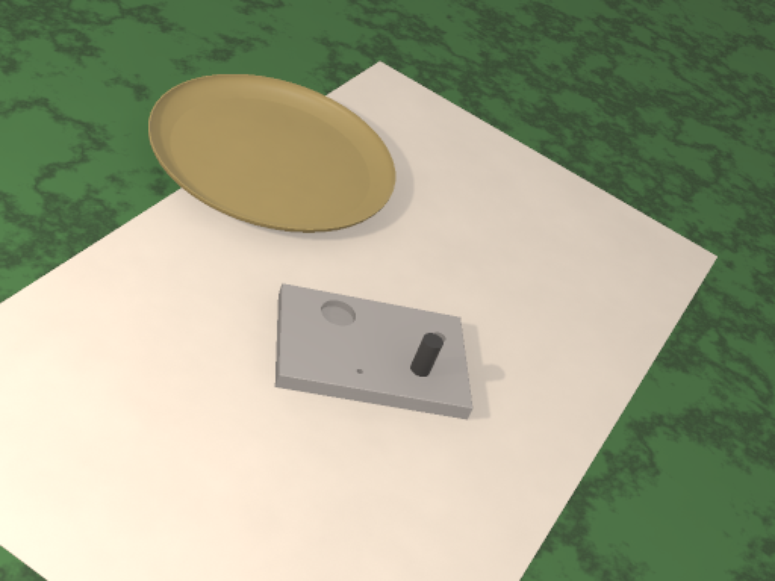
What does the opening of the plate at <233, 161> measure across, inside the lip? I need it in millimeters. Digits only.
176
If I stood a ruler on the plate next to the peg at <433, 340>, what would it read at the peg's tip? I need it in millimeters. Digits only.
25
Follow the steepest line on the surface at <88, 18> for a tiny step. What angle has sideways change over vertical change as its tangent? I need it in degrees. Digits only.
90
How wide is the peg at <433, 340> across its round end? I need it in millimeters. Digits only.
13
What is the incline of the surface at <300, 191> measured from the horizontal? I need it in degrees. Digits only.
0
